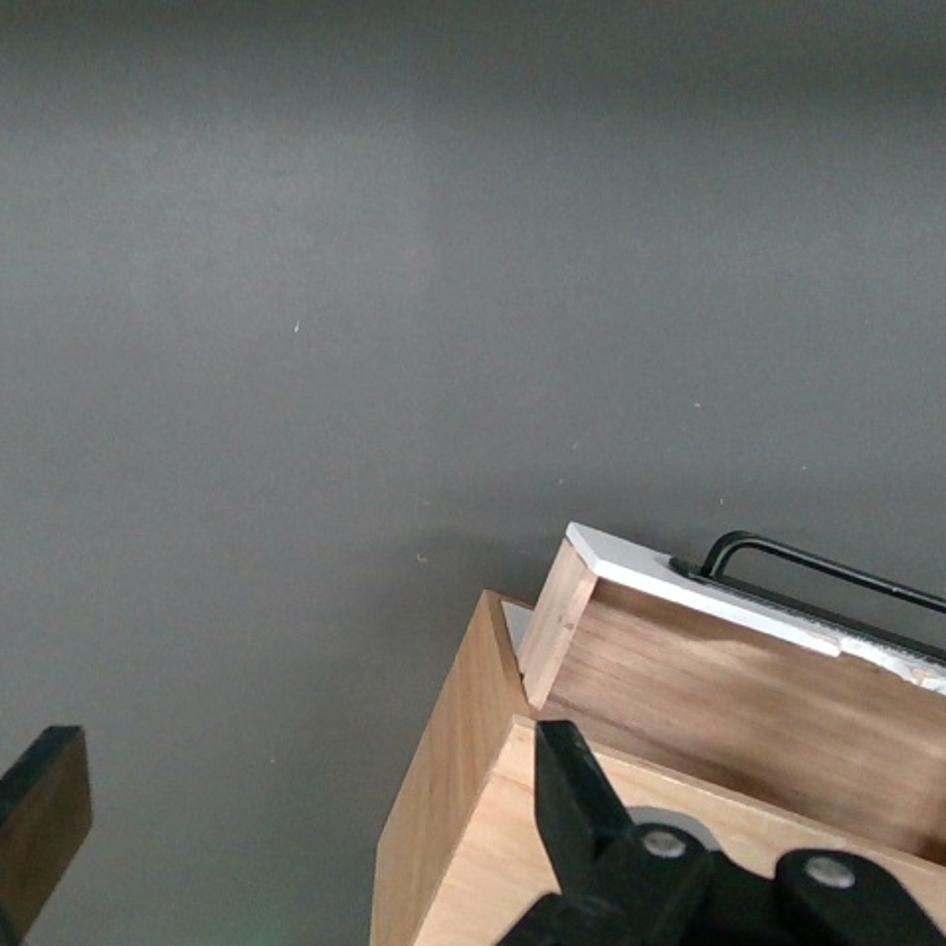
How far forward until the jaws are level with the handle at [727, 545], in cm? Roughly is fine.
About 28 cm
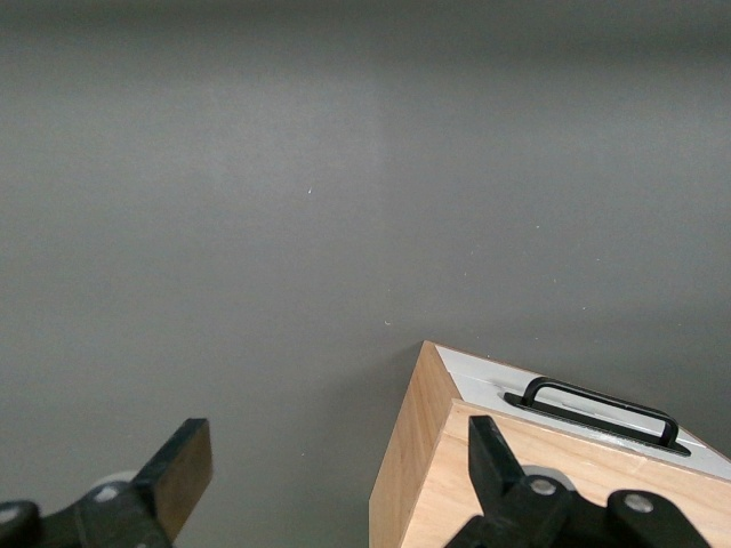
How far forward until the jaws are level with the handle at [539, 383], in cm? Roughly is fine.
About 28 cm
